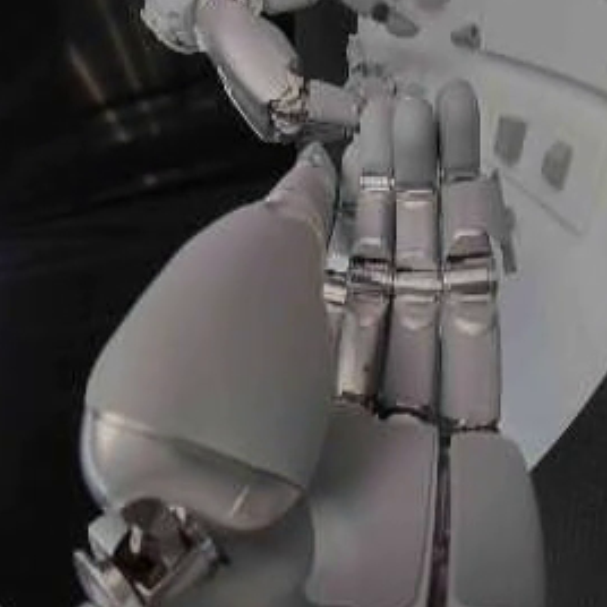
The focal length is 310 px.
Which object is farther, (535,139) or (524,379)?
(524,379)

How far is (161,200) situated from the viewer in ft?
4.715

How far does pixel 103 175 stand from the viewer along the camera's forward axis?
4.048ft

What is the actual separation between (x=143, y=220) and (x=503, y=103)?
58.41 inches

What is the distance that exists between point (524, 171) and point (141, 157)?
1.488 metres

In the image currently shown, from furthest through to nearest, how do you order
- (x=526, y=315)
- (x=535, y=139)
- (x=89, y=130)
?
(x=89, y=130), (x=526, y=315), (x=535, y=139)

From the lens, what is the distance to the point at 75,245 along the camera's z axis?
1183 millimetres

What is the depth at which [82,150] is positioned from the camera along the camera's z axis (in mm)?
1103

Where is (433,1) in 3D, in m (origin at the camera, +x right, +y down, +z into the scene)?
(0.122, -0.203, 0.200)

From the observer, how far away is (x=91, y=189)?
125.9 centimetres

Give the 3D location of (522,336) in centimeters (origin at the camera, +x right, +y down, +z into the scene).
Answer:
(17.2, 2.9, 21.3)

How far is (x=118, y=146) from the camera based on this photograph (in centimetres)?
116.6

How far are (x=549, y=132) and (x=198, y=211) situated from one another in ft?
4.595

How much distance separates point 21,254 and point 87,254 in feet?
1.387

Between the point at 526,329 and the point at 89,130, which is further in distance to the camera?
the point at 89,130

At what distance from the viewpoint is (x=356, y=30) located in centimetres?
33.8

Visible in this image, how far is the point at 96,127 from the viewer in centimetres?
106.1

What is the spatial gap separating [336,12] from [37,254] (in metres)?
1.542

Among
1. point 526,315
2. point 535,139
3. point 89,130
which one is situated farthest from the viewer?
point 89,130

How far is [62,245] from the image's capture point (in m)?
1.179

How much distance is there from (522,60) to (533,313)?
0.143 m

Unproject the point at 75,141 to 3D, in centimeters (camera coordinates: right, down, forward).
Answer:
(-103.8, -54.1, 106.0)
